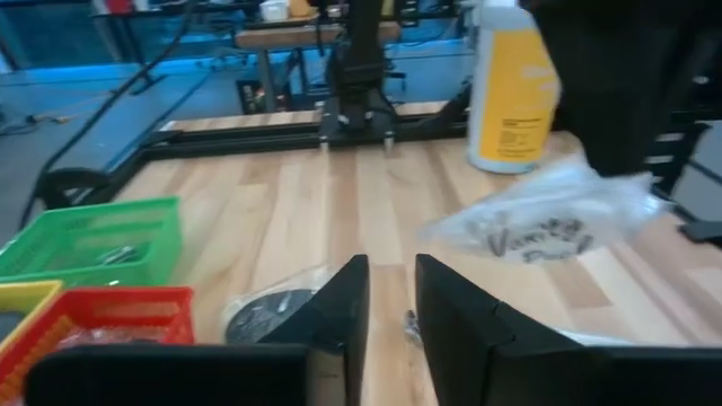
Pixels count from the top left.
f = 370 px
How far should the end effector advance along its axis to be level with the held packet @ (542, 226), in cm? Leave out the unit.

4.8

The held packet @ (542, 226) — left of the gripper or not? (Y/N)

N

